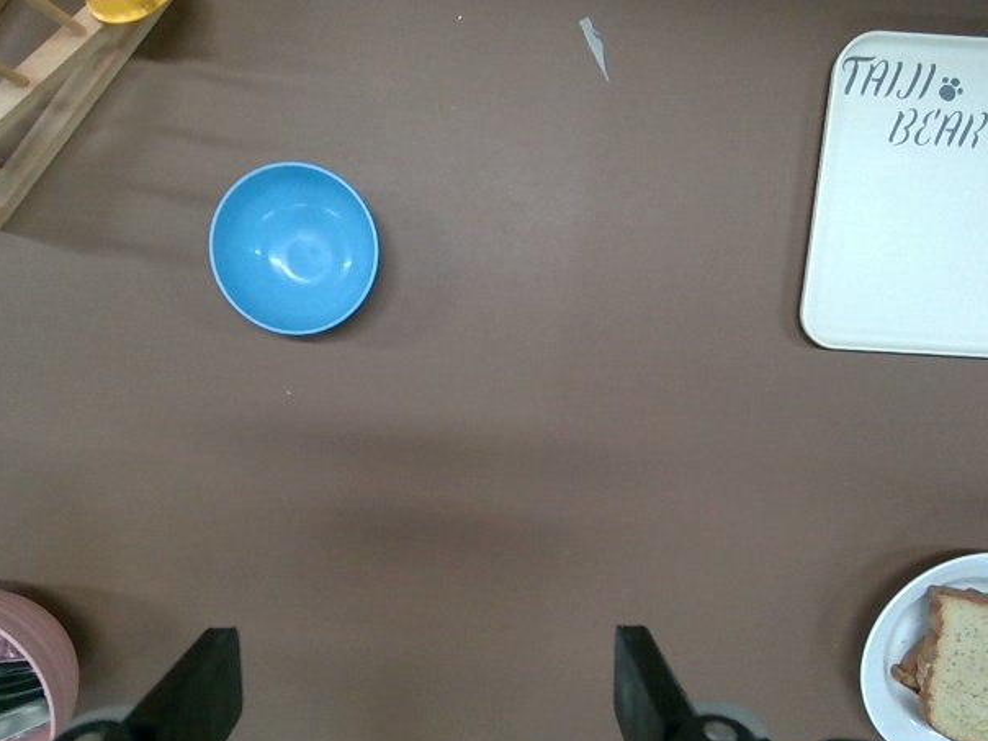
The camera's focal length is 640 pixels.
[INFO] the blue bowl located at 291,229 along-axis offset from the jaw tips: 38.6 centimetres
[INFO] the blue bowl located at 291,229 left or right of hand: left
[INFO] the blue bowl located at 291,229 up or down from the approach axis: up
